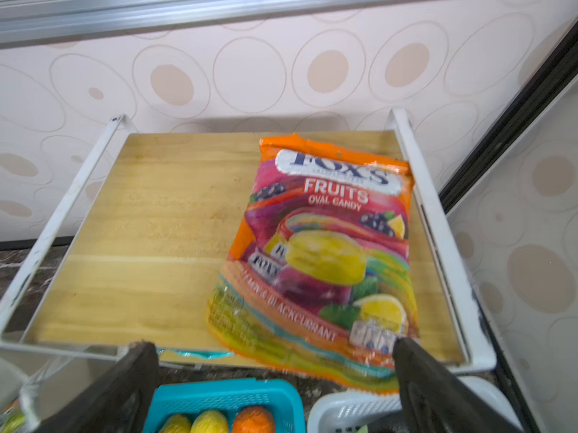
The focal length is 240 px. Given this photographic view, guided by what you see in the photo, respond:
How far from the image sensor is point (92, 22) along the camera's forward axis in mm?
238

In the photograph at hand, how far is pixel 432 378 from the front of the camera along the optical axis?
0.246ft

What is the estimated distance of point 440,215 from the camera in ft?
0.575

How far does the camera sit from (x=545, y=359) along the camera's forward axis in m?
0.429

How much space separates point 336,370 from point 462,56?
41.9cm

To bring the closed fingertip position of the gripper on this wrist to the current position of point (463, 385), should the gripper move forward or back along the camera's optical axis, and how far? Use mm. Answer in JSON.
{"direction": "back", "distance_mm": 23}

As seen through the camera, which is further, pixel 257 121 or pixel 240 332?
pixel 257 121

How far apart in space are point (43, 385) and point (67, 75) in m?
0.351

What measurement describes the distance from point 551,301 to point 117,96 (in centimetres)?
73.6

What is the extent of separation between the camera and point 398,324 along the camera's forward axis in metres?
0.139

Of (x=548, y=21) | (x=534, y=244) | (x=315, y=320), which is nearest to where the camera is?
(x=315, y=320)

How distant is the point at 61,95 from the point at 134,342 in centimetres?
37.5

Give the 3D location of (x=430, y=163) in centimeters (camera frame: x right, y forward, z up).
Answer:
(29.4, 52.3, 10.5)

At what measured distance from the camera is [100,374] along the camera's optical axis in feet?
1.121

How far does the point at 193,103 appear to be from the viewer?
36.5 cm

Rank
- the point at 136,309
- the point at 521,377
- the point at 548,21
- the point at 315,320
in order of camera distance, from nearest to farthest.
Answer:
1. the point at 315,320
2. the point at 136,309
3. the point at 548,21
4. the point at 521,377

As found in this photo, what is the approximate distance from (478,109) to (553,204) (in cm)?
17.9

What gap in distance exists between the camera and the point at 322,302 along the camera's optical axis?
0.455ft

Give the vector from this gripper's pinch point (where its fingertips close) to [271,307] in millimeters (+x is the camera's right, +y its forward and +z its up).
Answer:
(-4, 45, 0)

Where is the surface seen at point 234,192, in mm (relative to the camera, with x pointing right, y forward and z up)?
(-51, 219, 21)

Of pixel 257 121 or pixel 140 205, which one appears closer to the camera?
pixel 140 205

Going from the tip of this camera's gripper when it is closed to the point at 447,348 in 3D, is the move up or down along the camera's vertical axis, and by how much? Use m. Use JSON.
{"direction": "down", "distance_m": 0.027}

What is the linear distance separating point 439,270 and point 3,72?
21.36 inches

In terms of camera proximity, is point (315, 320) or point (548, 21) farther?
point (548, 21)

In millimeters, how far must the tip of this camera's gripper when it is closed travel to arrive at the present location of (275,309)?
45

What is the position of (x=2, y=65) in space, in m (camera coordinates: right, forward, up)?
(-0.372, 0.291, 0.183)

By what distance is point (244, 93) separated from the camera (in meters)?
0.361
